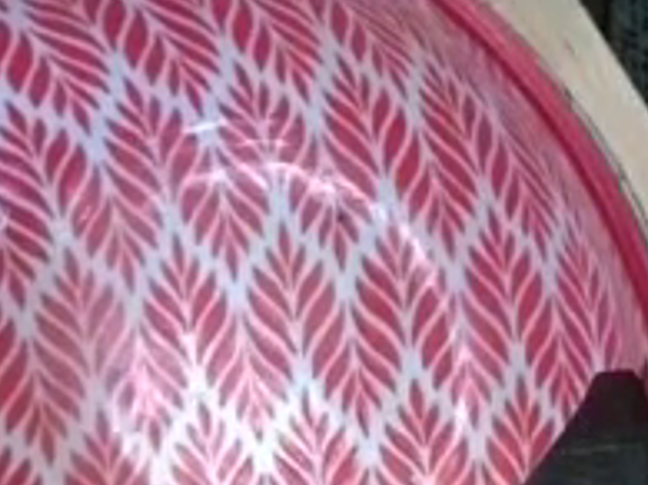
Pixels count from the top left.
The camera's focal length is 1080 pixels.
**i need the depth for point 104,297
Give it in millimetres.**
164 millimetres

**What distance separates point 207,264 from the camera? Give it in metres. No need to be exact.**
0.16 metres

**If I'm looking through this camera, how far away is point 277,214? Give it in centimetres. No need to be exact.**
15 centimetres

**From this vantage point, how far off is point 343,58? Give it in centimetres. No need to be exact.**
14 centimetres

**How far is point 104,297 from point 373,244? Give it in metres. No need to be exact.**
0.04 metres

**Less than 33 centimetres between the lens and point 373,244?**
yep

